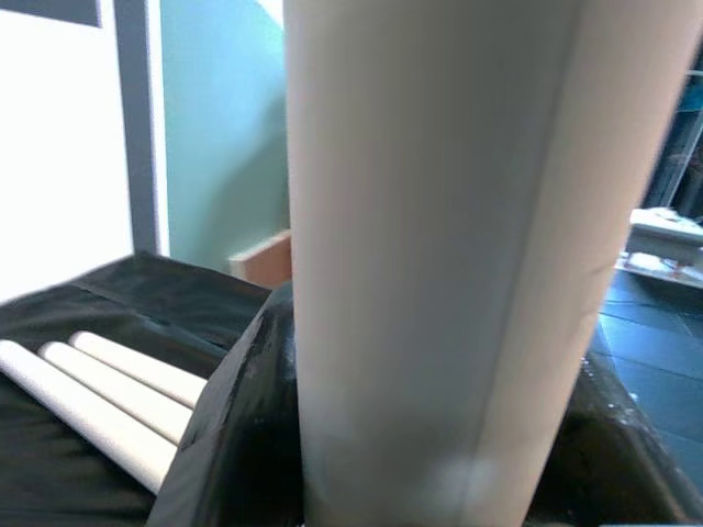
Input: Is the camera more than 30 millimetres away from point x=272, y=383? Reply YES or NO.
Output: YES.
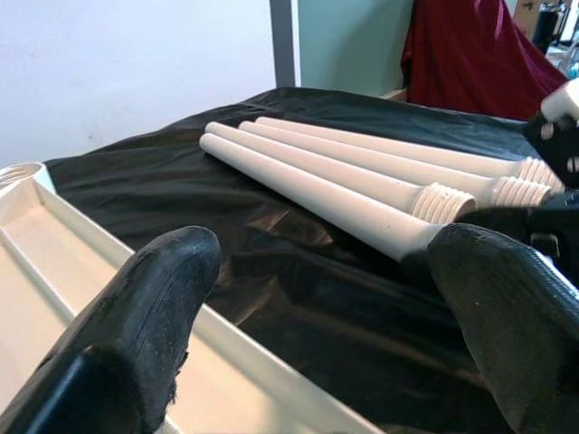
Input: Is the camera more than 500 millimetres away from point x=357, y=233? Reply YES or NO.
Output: NO.
